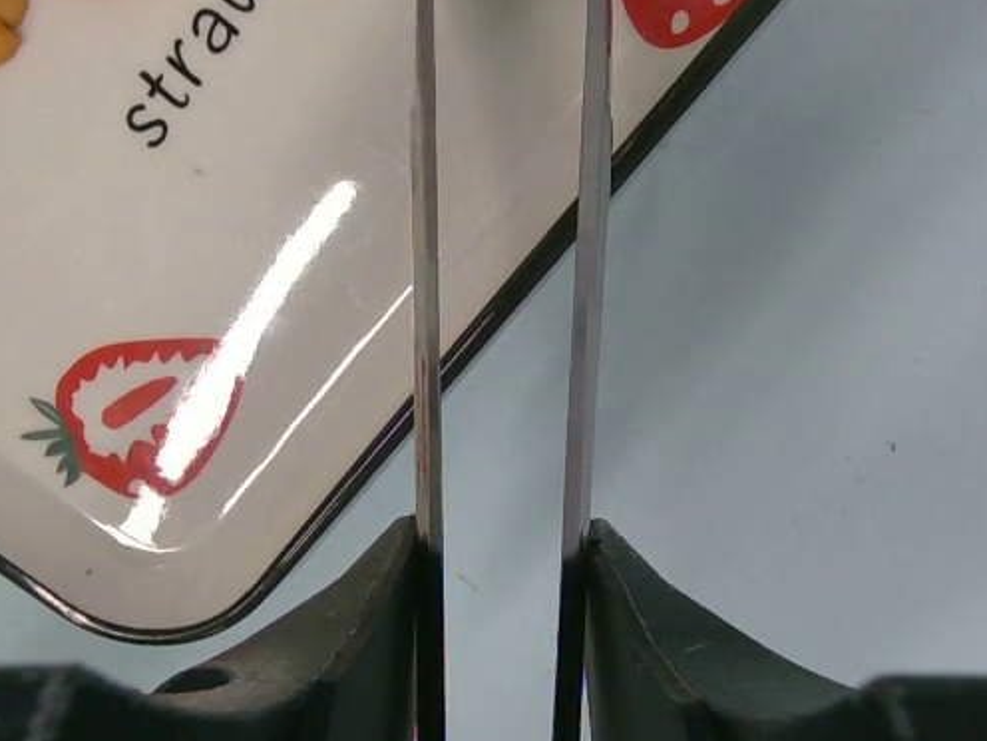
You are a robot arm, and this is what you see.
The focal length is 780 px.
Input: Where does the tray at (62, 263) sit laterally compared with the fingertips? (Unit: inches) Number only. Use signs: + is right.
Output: -4.8
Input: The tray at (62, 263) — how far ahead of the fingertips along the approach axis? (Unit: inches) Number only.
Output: 3.6
